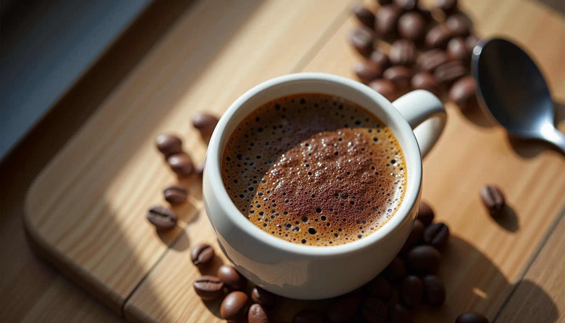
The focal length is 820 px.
How far should the jaws open to grab the coffee near (315,169) in inches? Just the number.
=> 2.9
What's the length of the vector from the white ceramic mug near (309,260) to the coffee near (315,169) in inches? Just the number.
=> 1.7
Would a ruler show the white ceramic mug near (309,260) as wider than 5.5 in?
=> Nope.
Does the mug rim near (313,249) measure less than 2 in from side to side?
=> Nope.
